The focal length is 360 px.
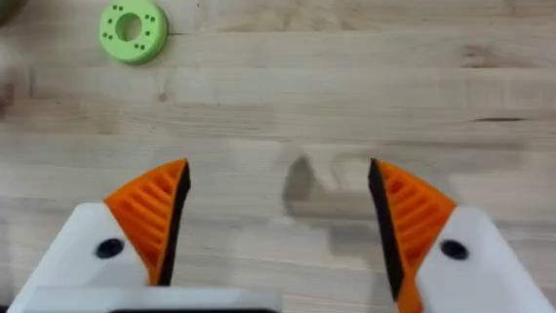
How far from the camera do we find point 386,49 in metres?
0.42

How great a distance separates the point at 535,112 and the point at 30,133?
2.111 feet

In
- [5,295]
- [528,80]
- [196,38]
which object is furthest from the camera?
[5,295]

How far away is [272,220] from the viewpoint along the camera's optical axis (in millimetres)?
442

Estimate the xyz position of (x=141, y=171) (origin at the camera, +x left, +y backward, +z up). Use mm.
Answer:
(180, -472, -19)

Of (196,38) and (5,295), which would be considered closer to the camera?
(196,38)

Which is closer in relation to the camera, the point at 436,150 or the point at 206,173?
the point at 436,150

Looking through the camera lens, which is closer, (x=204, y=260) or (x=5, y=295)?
(x=204, y=260)

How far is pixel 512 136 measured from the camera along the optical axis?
1.305 ft

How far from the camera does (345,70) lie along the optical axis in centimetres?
43.0

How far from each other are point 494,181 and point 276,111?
0.858 feet

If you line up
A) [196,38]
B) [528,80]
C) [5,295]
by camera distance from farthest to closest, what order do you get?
1. [5,295]
2. [196,38]
3. [528,80]

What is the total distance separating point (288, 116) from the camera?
44.1 centimetres

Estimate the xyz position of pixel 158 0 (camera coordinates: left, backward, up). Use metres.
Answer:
(0.160, -0.474, 0.210)

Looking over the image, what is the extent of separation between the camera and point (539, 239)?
0.39 meters

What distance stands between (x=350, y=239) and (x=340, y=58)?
217 mm

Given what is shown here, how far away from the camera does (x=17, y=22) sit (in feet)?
1.68

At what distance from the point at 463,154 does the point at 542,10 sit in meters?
0.18

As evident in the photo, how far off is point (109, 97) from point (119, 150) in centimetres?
7.4

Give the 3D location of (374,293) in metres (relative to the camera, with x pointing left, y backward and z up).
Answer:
(-0.112, -0.420, -0.160)

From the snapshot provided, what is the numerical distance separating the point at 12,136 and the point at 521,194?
26.06 inches

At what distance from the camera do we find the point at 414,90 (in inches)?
16.40

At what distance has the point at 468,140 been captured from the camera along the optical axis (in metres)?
0.41
